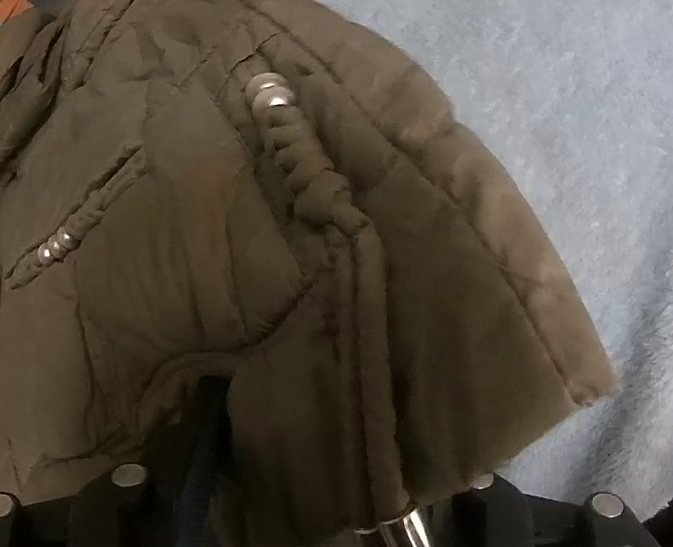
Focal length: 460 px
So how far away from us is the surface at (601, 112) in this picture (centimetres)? 10.6
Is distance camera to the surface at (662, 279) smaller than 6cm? no
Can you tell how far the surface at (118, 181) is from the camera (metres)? 0.155
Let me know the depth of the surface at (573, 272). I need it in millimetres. 106
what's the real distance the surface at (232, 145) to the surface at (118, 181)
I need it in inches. 2.5
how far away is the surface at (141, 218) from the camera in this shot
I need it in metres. 0.137
